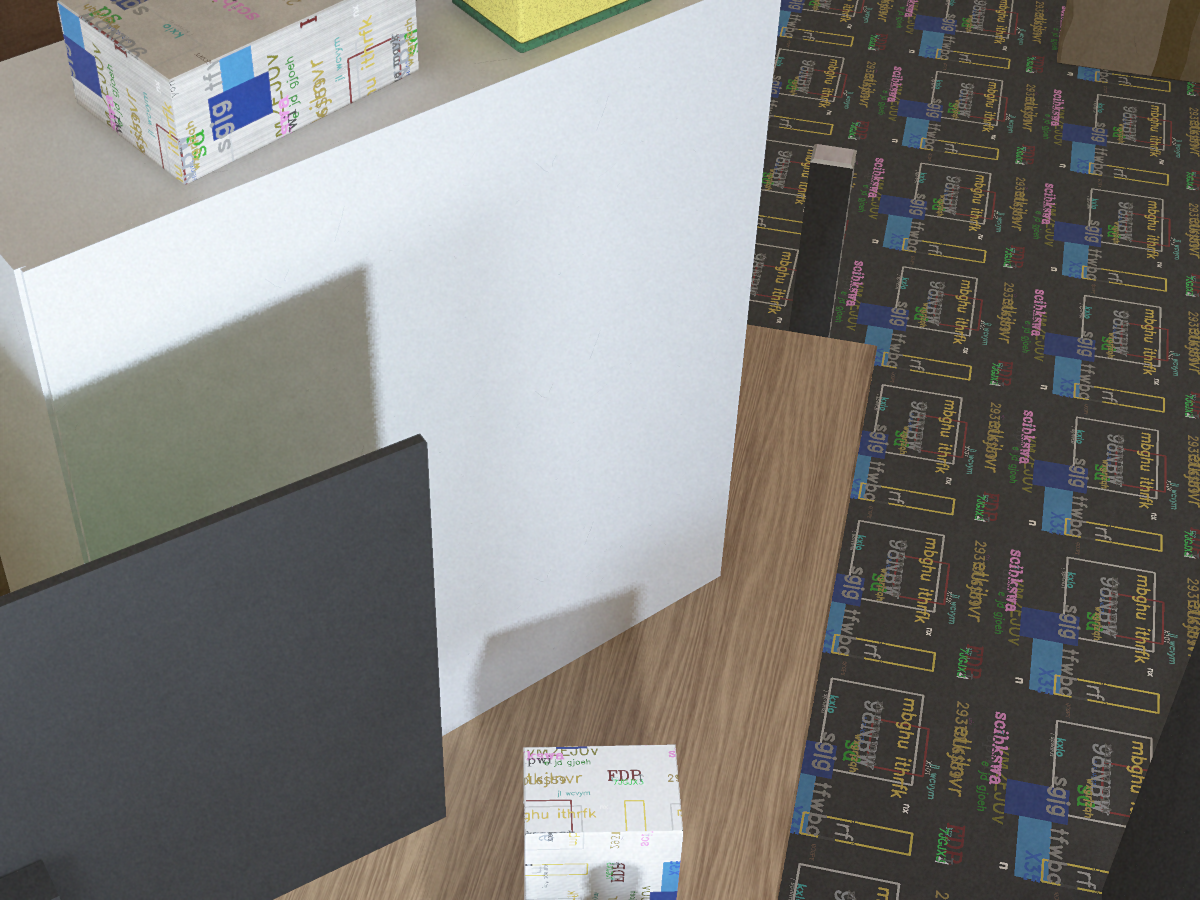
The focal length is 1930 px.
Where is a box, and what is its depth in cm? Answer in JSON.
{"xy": [602, 823], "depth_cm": 116.7}
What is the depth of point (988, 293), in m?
3.003
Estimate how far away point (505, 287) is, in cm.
116.4
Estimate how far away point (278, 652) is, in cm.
100.5
